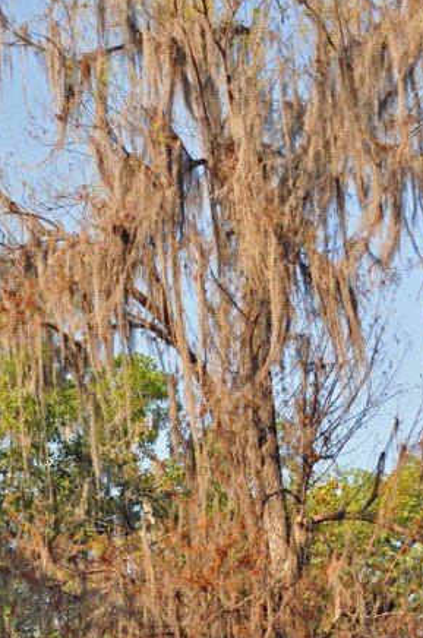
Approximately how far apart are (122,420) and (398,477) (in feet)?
18.9

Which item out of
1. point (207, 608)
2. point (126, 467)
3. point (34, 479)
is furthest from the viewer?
point (34, 479)

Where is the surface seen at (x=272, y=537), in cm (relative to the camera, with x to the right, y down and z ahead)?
(84, 295, 1802)

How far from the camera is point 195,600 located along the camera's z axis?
1703 centimetres

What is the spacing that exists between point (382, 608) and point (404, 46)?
24.2ft

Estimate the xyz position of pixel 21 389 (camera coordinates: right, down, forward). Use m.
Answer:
(-2.58, 0.96, 18.15)

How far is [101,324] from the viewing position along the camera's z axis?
18.4 metres

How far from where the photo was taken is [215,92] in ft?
62.0

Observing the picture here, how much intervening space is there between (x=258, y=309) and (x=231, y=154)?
213 centimetres

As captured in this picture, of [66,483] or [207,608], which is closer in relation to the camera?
[207,608]

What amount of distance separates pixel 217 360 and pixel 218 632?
378 centimetres

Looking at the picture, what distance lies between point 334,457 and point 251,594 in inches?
99.9

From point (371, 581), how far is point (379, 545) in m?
1.52

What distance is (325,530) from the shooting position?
20725mm

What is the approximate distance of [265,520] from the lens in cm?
1811

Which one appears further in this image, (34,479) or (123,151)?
(34,479)

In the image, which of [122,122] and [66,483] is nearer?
[122,122]

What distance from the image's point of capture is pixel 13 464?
2658 centimetres

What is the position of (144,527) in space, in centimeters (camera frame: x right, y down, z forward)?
(-93, 289, 1846)

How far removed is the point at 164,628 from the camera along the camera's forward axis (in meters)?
17.2

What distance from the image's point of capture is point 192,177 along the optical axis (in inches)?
740

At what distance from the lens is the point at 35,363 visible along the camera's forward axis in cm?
1868

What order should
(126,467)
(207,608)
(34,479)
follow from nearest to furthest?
(207,608)
(126,467)
(34,479)
